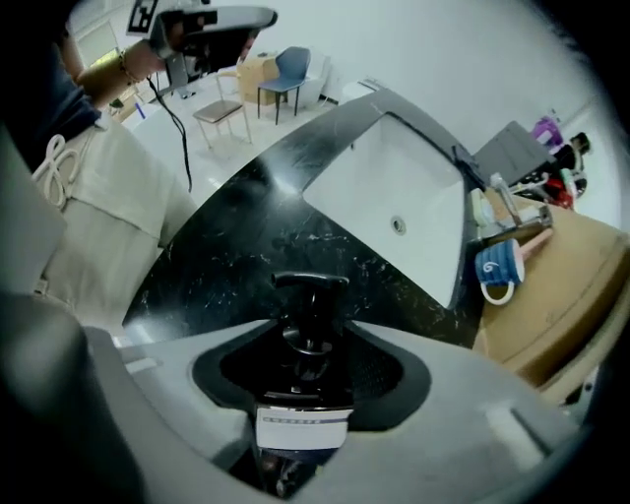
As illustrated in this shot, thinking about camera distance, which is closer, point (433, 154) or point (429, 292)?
point (429, 292)

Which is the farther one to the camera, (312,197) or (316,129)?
(316,129)

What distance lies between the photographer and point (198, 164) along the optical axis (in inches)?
46.07

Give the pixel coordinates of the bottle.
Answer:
[305,428]

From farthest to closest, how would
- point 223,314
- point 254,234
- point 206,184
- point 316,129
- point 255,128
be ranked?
point 255,128 → point 206,184 → point 316,129 → point 254,234 → point 223,314

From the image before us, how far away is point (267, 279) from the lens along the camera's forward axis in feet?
0.51

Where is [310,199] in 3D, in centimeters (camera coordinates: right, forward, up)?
(-0.4, 19.4, 6.9)

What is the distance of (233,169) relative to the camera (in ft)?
3.92

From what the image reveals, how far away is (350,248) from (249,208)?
0.14m

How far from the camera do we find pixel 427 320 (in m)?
0.17

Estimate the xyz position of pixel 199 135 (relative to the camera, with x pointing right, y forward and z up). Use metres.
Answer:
(-1.399, 1.276, 1.406)

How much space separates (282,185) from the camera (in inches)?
7.62

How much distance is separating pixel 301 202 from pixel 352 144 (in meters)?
0.18

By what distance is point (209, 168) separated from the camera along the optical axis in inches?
46.05

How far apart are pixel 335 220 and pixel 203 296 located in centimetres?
18.7

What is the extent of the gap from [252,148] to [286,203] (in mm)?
1594

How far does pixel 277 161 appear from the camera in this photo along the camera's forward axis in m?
0.20

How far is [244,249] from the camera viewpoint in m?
0.16
